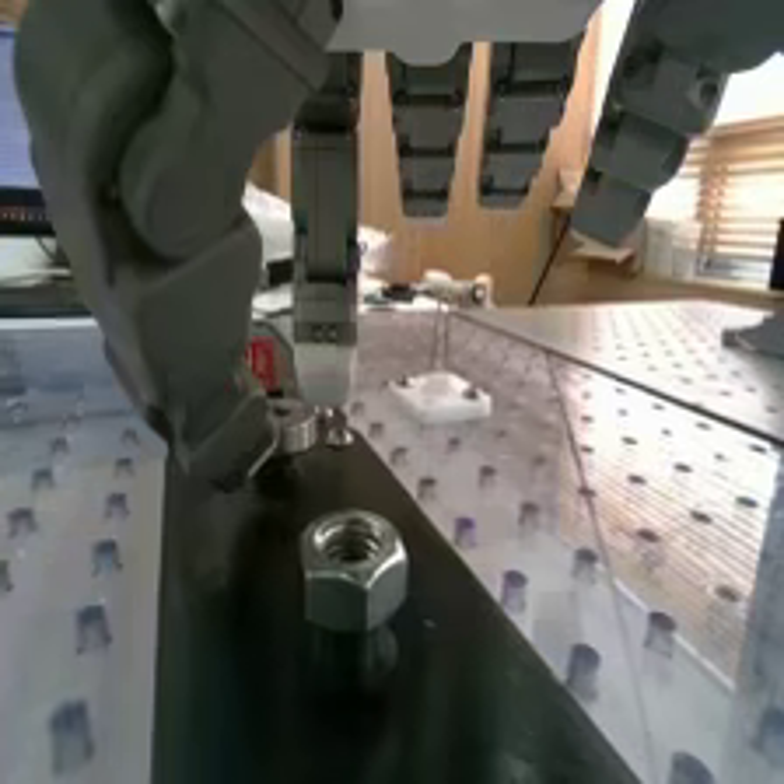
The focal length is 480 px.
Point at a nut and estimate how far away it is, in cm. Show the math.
Location: (372, 579)
Edge pixels: (306, 572), (407, 572)
Apparent span = 407 - 306 = 101 px
Physical span: about 1.8 cm
Distance from the camera = focal length * physical span / apparent span = 480 * 1.8 / 101 = 8.6 cm
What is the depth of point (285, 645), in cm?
9.1
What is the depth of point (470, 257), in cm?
293.6
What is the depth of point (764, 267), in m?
2.357
